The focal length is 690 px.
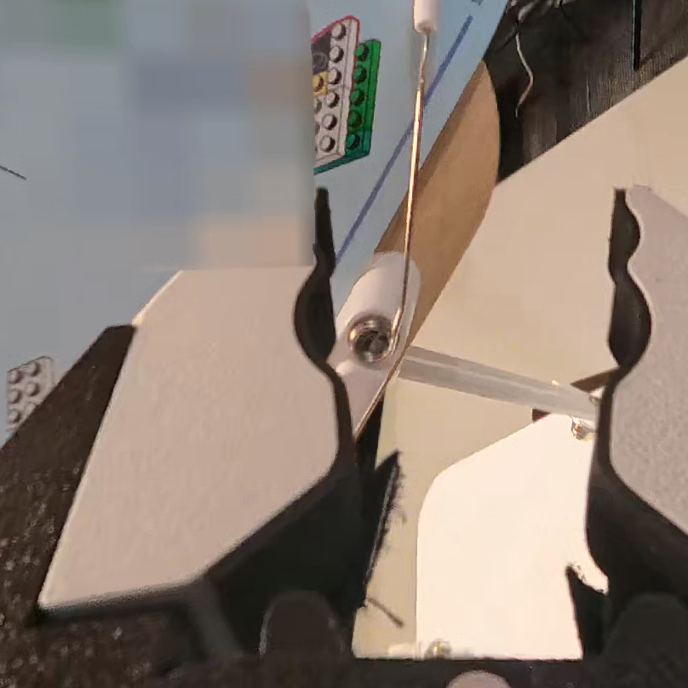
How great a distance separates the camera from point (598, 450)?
73mm

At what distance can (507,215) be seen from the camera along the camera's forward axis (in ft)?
1.381

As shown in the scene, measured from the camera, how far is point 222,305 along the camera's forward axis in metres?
0.099

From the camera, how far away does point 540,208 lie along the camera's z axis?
1.286 ft

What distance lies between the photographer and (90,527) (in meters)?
0.075

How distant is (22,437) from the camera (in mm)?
86

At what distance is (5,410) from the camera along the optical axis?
0.594 feet

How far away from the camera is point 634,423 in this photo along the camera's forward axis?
0.075 m

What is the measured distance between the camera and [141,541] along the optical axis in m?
0.073
